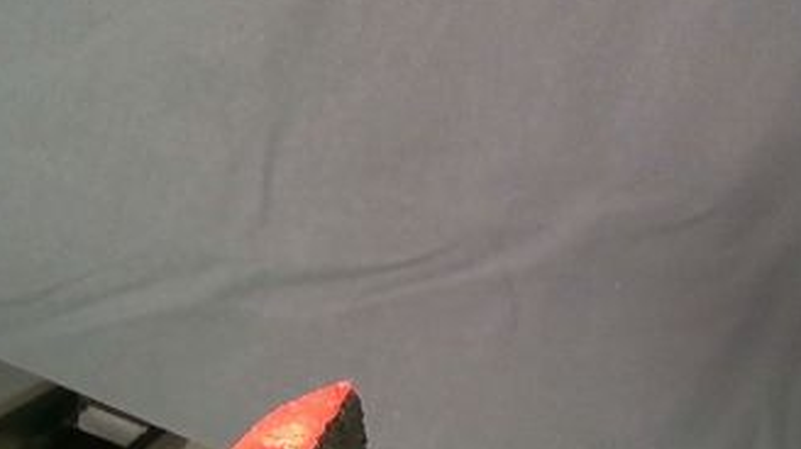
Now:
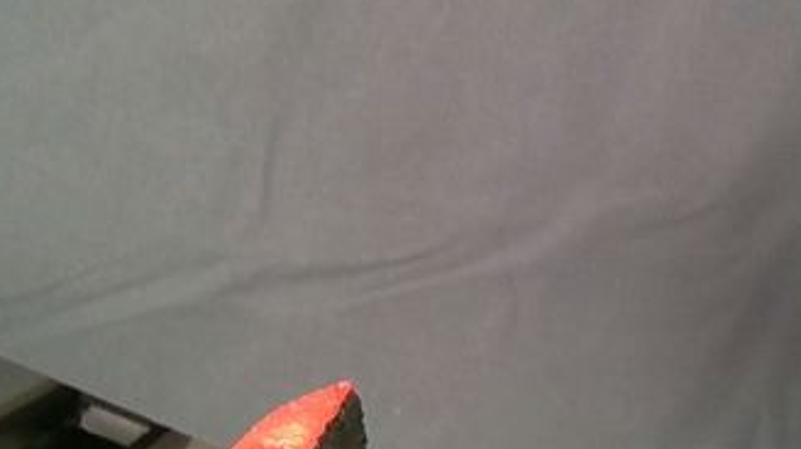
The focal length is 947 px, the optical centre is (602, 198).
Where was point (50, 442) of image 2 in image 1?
[46, 443]
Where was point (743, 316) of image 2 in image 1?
[743, 320]
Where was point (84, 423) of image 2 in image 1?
[81, 423]
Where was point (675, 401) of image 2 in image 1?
[674, 405]
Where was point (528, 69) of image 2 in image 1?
[529, 73]
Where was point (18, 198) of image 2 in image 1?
[17, 201]
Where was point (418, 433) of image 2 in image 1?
[417, 436]
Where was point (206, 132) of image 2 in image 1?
[206, 135]
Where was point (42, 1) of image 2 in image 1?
[42, 3]
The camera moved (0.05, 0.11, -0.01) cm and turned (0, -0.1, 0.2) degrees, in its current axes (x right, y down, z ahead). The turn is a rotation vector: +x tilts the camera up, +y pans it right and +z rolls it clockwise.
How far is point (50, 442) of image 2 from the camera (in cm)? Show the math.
In image 1: (46, 443)
Lens distortion: too large to triangulate
Estimated depth ≈ 75.4 cm
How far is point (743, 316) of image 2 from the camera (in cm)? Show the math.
In image 1: (743, 320)
Lens distortion: small
With the camera's turn undone = (743, 320) rotated by (0, 0.1, -0.2) degrees = (745, 320)
Disparity in y = 320 - 316 = 4 px, too small to triangulate
Estimated depth ≈ 26.9 cm
